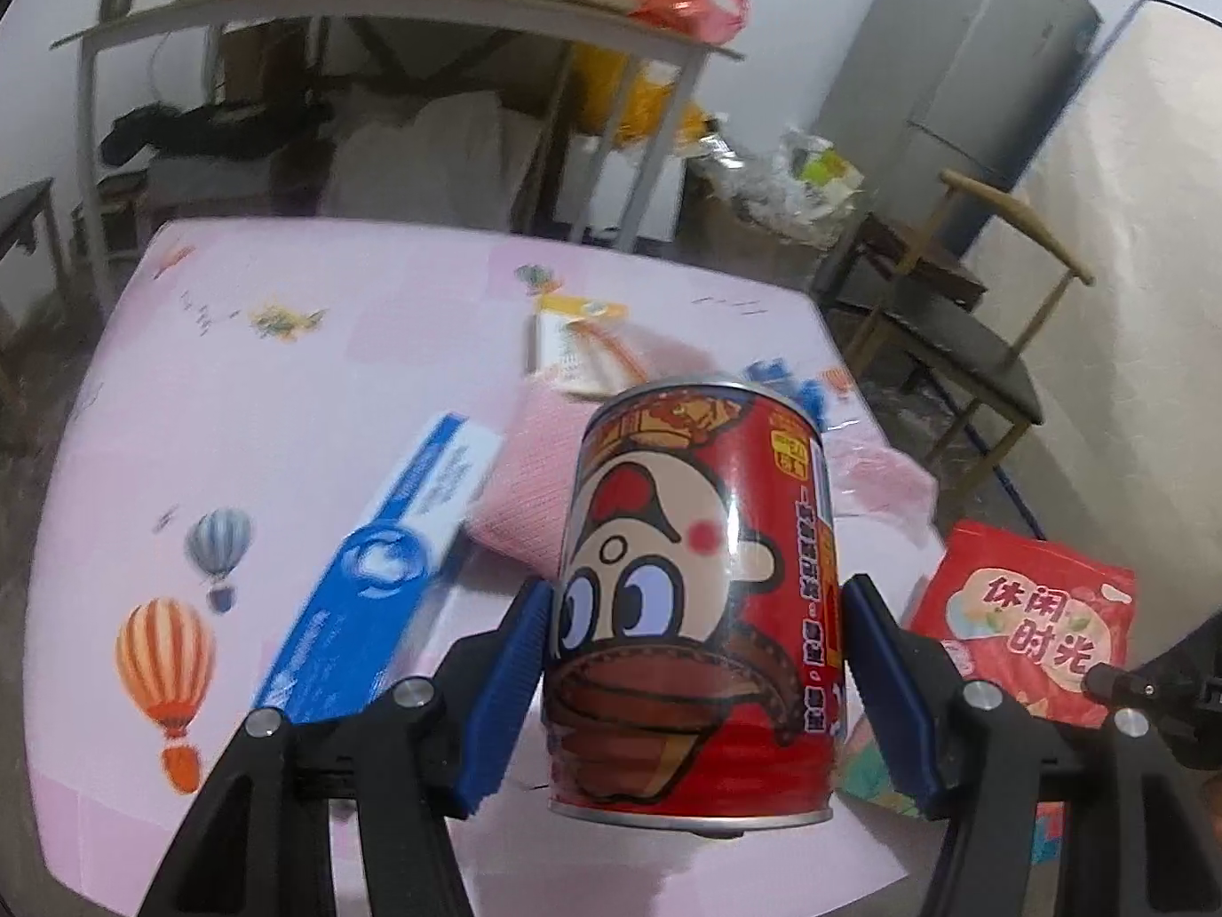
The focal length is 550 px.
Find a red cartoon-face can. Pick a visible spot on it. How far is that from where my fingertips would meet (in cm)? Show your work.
Where the fingertips would meet: pixel (689, 595), depth ≈ 13.1 cm
Red cartoon-face can: pixel (699, 594), depth ≈ 8.6 cm
Forward = object depth - fingertip depth = 8.6 - 13.1 = -4.5 cm
Right of the fingertips ≈ 0.2 cm
Down from the fingertips ≈ -1.2 cm
Total distance = sqrt(forward^2 + right^2 + down^2) = sqrt((-4.5)^2 + 0.2^2 + (-1.2)^2) = 4.7 cm
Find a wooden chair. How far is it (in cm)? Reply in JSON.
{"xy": [965, 327], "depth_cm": 107.4}
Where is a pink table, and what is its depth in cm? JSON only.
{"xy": [246, 389], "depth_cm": 26.8}
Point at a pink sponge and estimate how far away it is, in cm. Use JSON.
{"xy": [535, 491], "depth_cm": 24.7}
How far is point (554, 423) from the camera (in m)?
0.27
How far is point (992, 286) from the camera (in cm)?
156.0
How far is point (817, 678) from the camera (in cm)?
8.6
